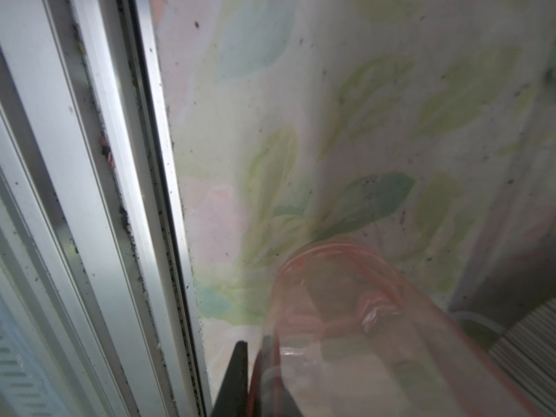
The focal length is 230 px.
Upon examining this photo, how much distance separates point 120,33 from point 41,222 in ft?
0.286

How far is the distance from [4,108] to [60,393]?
0.174 metres

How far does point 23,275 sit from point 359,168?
0.173 metres

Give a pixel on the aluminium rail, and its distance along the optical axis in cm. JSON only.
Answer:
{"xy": [90, 181], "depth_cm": 9.6}

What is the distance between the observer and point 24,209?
0.315 ft

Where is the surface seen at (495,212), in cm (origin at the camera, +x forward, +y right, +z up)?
(11.9, 10.0, -0.2)

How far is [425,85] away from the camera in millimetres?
95

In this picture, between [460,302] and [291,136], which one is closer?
[291,136]

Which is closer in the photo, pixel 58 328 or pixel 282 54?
pixel 282 54

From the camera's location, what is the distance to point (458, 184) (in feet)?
0.367

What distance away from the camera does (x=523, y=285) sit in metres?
0.138

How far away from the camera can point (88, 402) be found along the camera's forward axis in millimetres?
148

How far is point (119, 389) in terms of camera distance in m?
0.147

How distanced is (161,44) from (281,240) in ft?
0.285

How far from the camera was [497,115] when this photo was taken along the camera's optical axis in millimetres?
102

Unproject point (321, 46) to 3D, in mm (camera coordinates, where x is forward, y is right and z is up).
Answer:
(86, 14, 53)

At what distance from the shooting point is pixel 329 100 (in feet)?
0.306

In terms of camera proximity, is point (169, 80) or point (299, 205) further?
point (299, 205)
